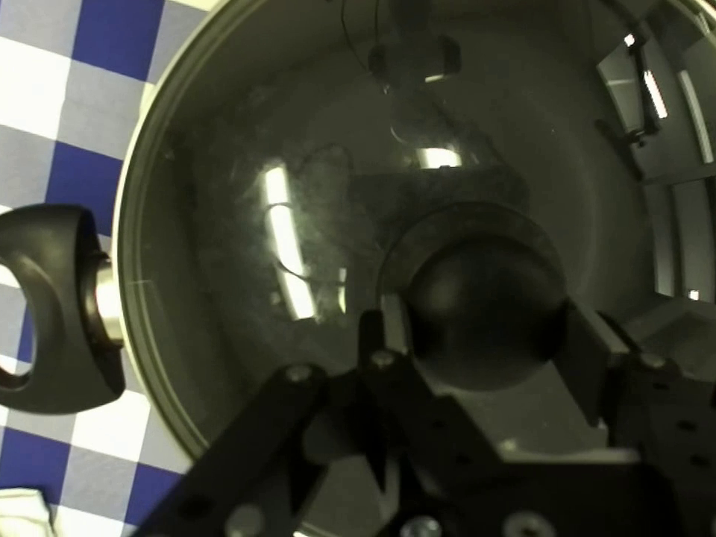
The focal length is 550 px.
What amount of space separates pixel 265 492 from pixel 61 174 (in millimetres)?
278

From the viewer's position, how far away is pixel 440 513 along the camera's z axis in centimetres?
8.3

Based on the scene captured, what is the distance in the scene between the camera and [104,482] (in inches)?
13.77

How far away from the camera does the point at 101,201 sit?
1.017 ft

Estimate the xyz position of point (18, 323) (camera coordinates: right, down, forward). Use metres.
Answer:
(-0.199, 0.032, 0.329)

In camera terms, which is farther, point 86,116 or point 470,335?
point 86,116

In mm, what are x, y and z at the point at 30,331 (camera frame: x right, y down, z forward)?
(-193, 37, 330)

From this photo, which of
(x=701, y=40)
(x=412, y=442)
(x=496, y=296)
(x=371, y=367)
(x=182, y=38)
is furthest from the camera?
(x=182, y=38)

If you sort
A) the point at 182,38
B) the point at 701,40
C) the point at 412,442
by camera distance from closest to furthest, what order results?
the point at 412,442, the point at 701,40, the point at 182,38

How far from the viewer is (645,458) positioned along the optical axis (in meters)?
0.094

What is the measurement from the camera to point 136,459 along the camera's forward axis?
345mm

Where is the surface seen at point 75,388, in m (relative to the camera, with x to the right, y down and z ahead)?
(-0.110, 0.047, 0.219)

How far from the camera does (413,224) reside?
17.6 centimetres

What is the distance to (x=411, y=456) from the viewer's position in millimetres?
93

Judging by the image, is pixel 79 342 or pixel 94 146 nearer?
pixel 79 342

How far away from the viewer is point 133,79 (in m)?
0.294

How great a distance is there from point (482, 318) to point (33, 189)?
0.892ft

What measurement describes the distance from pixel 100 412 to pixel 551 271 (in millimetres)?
292

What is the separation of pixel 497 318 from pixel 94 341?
15.7 centimetres

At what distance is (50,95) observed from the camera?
29.9 centimetres

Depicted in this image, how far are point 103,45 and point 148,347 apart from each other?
177 millimetres

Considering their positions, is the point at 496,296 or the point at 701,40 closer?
the point at 496,296

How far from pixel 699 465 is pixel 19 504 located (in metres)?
0.389
